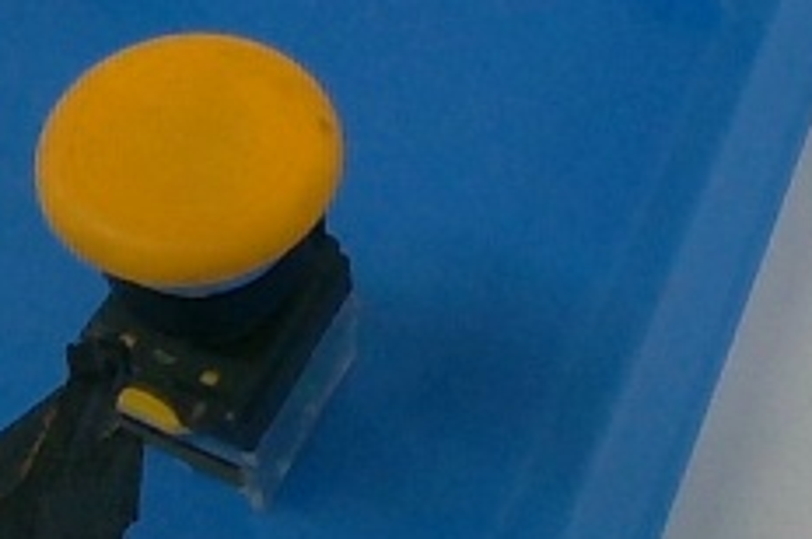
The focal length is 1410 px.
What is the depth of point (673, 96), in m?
0.292
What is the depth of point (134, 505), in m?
0.108
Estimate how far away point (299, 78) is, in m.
0.185
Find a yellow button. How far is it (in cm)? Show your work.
Location: (187, 155)
Edge pixels: (36, 162), (341, 162)
Apparent span = 341 - 36 = 305 px
Physical span ≈ 3.7 cm
Depth = focal length × physical span / apparent span = 1410 × 3.7 / 305 = 17.1 cm
